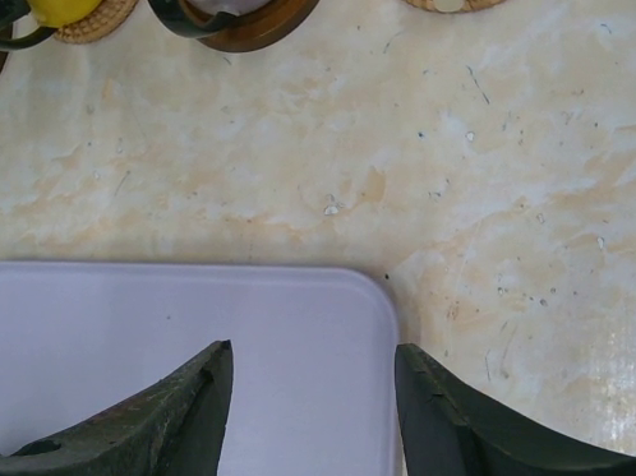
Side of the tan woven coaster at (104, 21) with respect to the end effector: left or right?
left

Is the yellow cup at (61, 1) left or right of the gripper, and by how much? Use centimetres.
left by 15.6 centimetres

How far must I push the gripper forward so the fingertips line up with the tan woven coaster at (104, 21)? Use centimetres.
26.8 centimetres

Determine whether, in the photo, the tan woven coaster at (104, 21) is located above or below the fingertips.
above

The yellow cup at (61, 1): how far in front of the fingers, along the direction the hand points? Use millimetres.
245 millimetres

